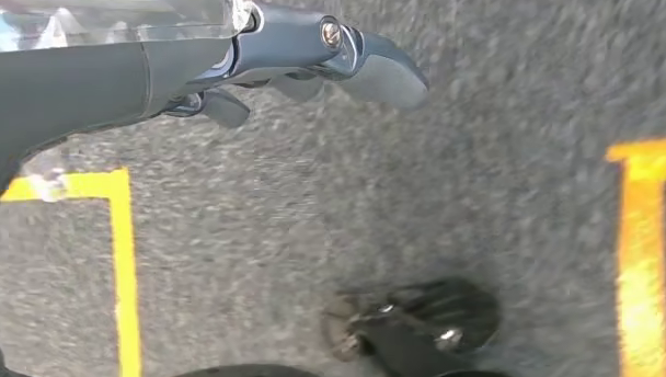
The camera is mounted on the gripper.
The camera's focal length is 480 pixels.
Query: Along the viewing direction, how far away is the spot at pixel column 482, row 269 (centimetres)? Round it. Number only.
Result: 54
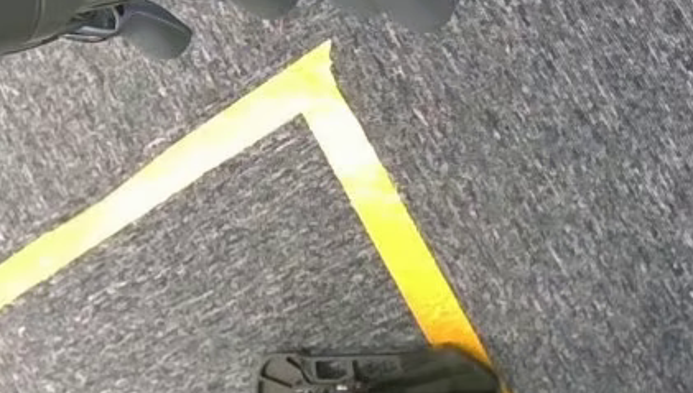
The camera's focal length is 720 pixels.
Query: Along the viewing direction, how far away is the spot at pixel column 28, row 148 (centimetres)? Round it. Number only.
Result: 67
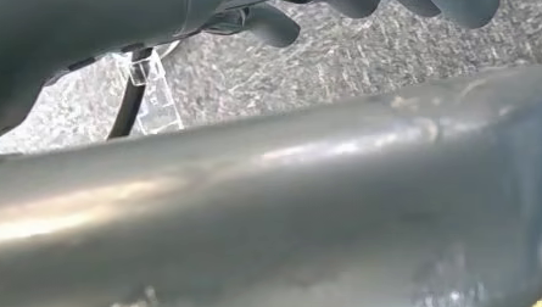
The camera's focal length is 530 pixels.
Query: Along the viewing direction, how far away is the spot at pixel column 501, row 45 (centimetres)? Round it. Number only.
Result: 52
